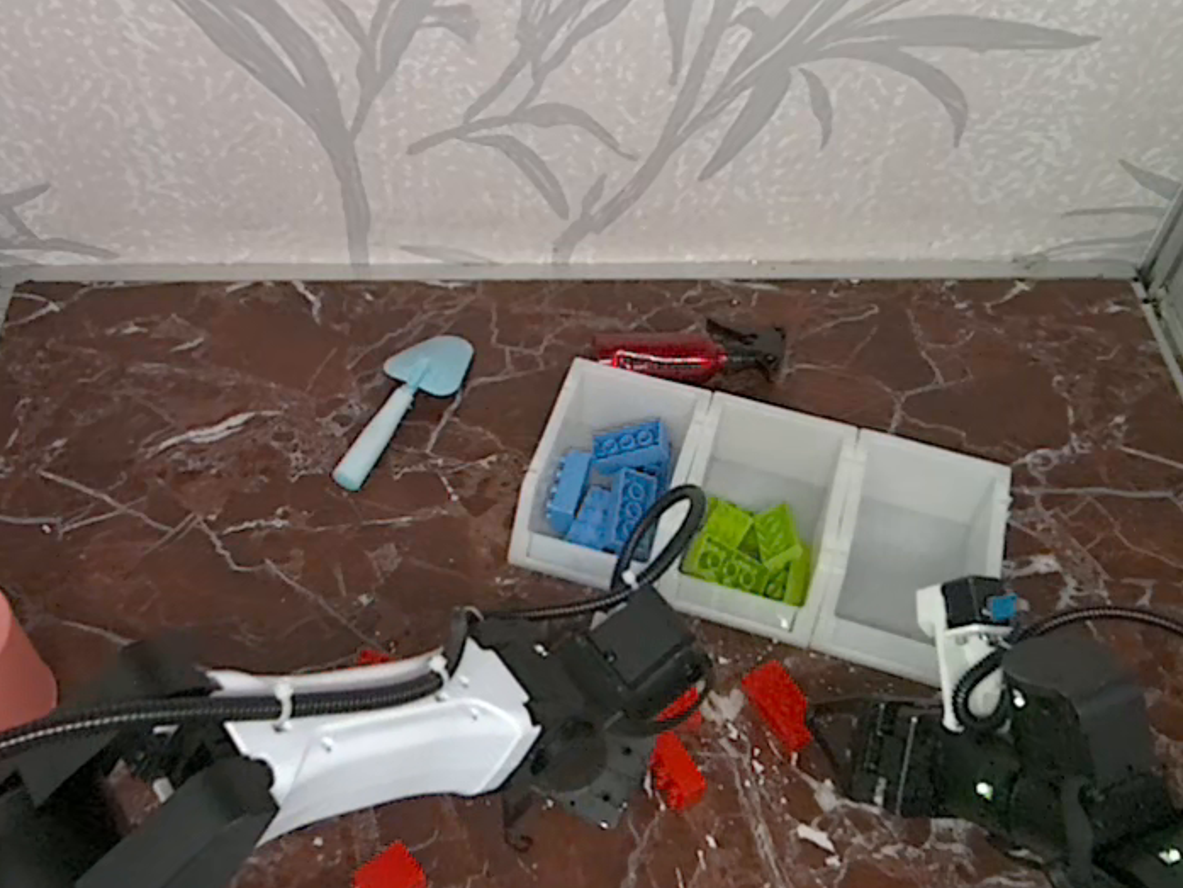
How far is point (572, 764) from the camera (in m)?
0.656
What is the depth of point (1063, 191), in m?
1.206
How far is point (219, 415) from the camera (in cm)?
112.4
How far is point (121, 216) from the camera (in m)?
1.220
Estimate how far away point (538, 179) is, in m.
1.190
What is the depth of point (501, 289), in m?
1.217
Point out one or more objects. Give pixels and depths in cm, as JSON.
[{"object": "red lego diagonal", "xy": [776, 693], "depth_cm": 92.8}, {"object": "blue lego diagonal", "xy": [566, 484], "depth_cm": 104.2}, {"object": "blue lego horizontal", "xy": [647, 444], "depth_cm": 104.3}, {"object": "red lego", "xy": [391, 882], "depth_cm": 84.0}]
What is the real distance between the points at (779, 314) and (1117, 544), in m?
0.358
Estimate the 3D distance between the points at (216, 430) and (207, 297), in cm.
16.2
